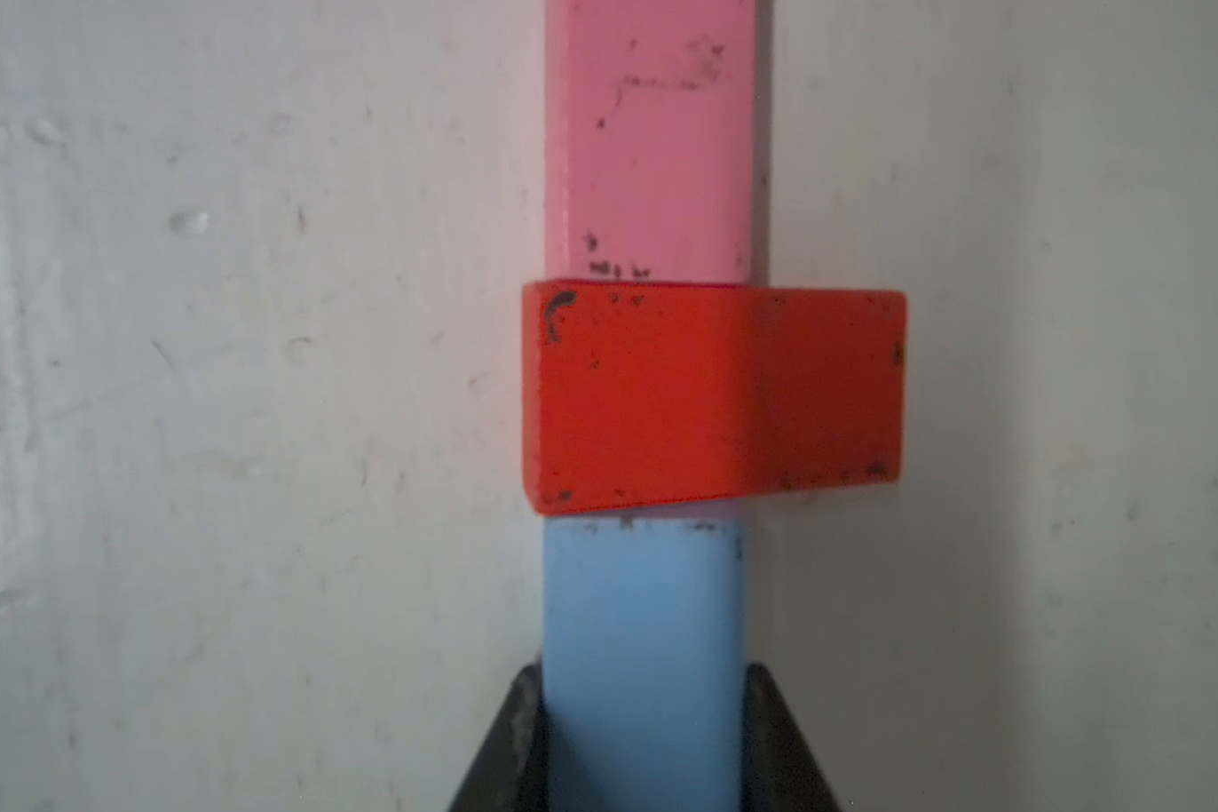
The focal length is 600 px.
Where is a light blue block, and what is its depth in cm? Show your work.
Pixel: (644, 578)
Edge pixels: (546, 704), (740, 704)
Size in the image = 740 - 546 = 194 px
Physical size ≈ 2.7 cm
Depth = focal length * physical size / size in the image = 600 * 2.7 / 194 = 8.4 cm
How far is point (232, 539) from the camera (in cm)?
8.2
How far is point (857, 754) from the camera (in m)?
0.120
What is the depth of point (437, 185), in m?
0.087
